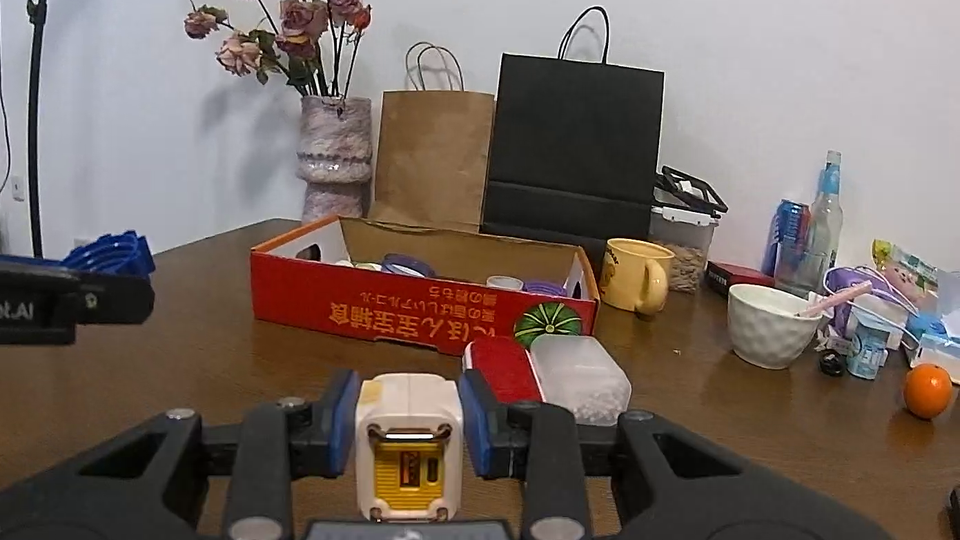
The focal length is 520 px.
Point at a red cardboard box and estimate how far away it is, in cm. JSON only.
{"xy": [298, 286], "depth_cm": 47.9}
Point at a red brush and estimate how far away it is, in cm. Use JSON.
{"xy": [502, 360], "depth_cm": 39.2}
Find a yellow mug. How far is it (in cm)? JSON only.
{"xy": [635, 267], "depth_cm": 59.9}
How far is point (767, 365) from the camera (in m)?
0.449
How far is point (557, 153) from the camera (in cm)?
72.9
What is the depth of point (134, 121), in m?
1.132
